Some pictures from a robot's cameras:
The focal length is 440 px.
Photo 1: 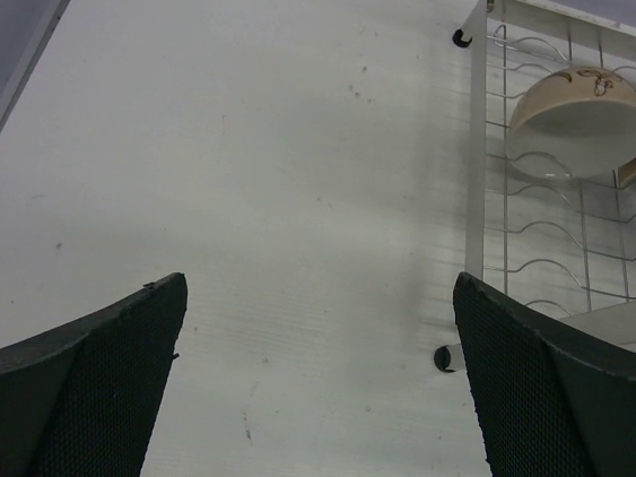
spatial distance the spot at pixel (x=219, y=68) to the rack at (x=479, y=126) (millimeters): 269
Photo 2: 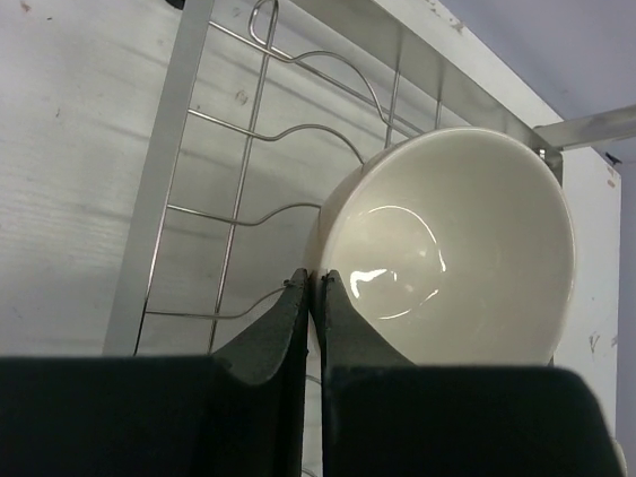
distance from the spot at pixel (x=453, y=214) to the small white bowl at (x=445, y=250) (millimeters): 16
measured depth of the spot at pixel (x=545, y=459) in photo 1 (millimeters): 85
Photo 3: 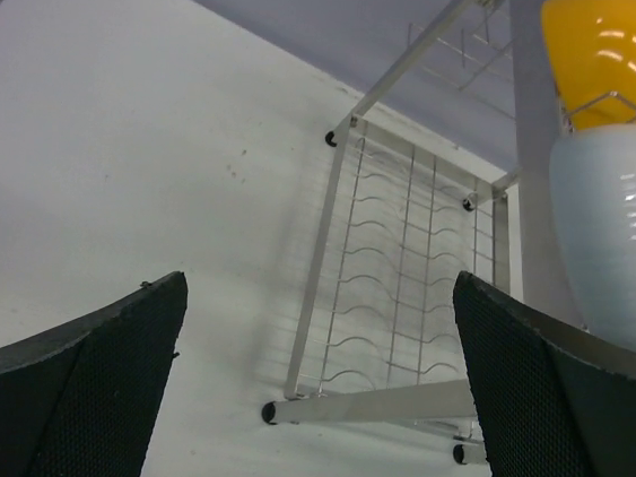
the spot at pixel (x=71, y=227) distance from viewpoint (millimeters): 453
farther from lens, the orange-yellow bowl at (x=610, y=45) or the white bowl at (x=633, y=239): orange-yellow bowl
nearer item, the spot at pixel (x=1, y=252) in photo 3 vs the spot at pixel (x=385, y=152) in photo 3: spot at pixel (x=1, y=252) in photo 3
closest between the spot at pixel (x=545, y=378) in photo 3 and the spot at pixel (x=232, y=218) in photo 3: spot at pixel (x=545, y=378) in photo 3
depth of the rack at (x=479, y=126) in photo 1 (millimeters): 425
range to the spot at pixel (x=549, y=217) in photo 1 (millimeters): 401
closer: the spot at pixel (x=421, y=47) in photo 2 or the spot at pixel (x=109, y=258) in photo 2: spot at pixel (x=109, y=258) in photo 2
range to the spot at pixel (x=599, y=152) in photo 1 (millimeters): 388
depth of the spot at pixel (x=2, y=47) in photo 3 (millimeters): 488
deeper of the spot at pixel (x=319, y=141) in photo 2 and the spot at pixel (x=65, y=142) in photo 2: spot at pixel (x=319, y=141) in photo 2
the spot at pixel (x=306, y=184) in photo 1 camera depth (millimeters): 422
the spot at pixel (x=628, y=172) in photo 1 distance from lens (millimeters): 402
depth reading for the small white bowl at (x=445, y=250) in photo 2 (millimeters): 185
